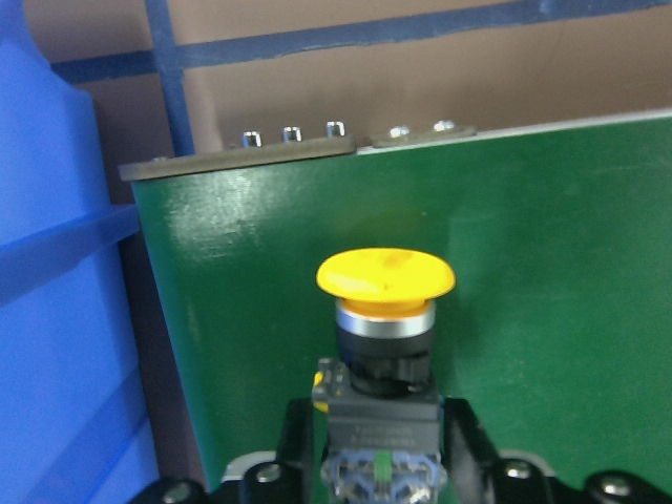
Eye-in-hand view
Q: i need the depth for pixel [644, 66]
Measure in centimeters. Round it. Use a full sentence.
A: Pixel [644, 66] appears at a camera distance of 23 cm.
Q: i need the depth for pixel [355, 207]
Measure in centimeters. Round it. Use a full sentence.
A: Pixel [355, 207] appears at a camera distance of 17 cm.
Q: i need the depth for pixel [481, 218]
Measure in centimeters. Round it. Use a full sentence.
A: Pixel [481, 218] appears at a camera distance of 17 cm.
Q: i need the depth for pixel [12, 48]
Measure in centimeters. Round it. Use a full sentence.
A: Pixel [12, 48] appears at a camera distance of 18 cm.
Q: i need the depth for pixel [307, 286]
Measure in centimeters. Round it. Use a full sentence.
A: Pixel [307, 286] appears at a camera distance of 17 cm.
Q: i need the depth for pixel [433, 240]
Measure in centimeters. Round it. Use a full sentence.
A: Pixel [433, 240] appears at a camera distance of 17 cm.
